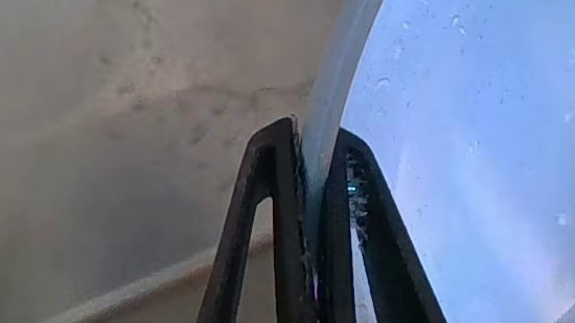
Depth to the spot at pixel (x=53, y=107), please. I need it in m. The distance from the camera to the spot at pixel (x=53, y=107) is 0.445 meters.
What's the camera's distance to the spot at pixel (x=192, y=289)? I need it in m. The distance from the camera to the spot at pixel (x=192, y=289) comes out to 0.455 meters.
Is the separation between the spot at pixel (x=250, y=77) and the camera under 0.95 meters? (yes/no) Yes.
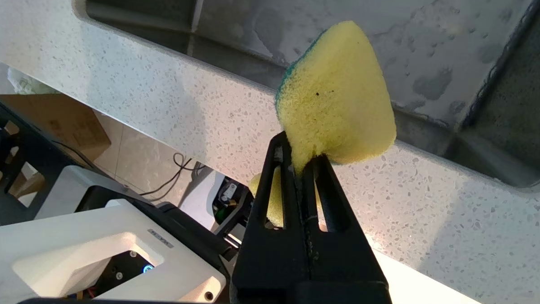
Depth to the spot at pixel (x=149, y=287), please. I need it in m. The distance from the camera to the spot at pixel (x=149, y=287) is 0.277 meters.
What's the camera's distance to the spot at pixel (x=416, y=81)? I need it in m. The distance from the camera to the spot at pixel (x=416, y=81) comes out to 0.426 meters.
Is the separation between the spot at pixel (x=263, y=30) and the camera under 0.28 meters? (yes/no) No.
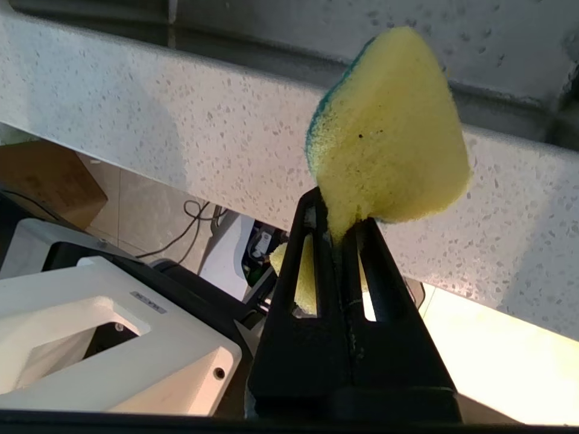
Depth to the spot at pixel (x=41, y=59), please. I need it in m. The distance from the camera to the spot at pixel (x=41, y=59) is 0.335 meters.
What's the camera's distance to the spot at pixel (x=452, y=237)? I need it in m. The distance from the camera to the spot at pixel (x=452, y=237) comes out to 0.235 meters.
Is the separation between the spot at pixel (x=189, y=93) and the camera under 0.7 meters? (yes/no) Yes.
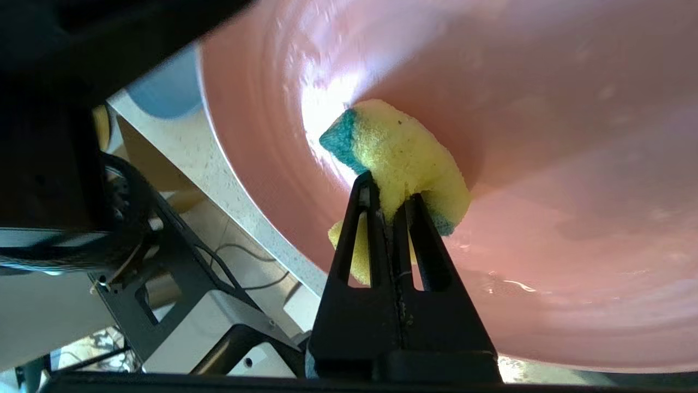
Depth to the spot at pixel (x=56, y=339), please. I need it in m. The distance from the camera to the spot at pixel (x=56, y=339) is 1.373 meters.
What's the camera's distance to the spot at pixel (x=181, y=75)? I need it in m. The distance from the camera to the spot at pixel (x=181, y=75) comes out to 0.357 meters.
Is the separation between the spot at pixel (x=76, y=355) and the camera under 0.7 meters? (yes/no) No.
